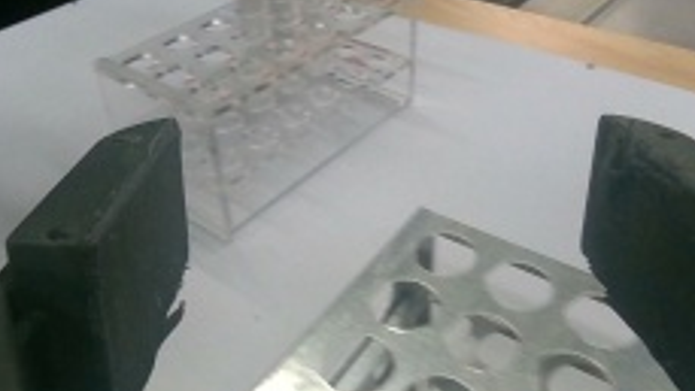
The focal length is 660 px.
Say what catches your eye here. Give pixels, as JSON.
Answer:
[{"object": "clear rack", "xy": [259, 92]}]

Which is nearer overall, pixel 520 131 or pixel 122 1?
pixel 520 131

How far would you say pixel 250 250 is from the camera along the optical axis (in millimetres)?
309

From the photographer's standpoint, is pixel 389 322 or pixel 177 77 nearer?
pixel 389 322

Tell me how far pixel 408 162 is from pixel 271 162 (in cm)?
7.3

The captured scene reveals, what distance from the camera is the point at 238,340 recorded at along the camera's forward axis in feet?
0.876

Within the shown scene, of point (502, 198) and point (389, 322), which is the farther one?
point (502, 198)

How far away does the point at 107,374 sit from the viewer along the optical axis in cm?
7.2

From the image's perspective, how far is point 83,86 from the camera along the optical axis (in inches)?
17.24

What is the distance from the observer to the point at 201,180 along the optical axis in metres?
0.325

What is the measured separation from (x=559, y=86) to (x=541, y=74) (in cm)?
1.8

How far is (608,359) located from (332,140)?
0.746 feet

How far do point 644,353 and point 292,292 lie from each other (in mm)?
155

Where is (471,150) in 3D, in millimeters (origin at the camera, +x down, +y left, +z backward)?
(-25, -68, -363)

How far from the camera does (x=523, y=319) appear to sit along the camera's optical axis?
17.5 cm

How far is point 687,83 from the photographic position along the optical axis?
449 mm

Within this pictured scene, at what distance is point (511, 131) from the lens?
37.6cm

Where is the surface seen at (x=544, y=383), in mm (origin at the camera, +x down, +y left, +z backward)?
(45, -47, -161)
